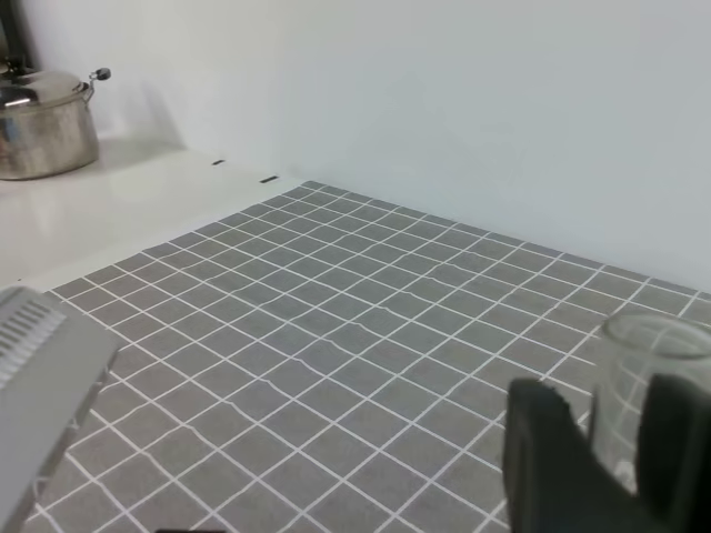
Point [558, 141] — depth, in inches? About 28.0 inches.
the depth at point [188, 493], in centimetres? About 47.0 centimetres.
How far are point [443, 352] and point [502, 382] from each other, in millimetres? About 63 millimetres.
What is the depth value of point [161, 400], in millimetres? About 564 millimetres.
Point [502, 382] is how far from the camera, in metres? About 0.558 metres.
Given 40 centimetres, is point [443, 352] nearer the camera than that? Nope.
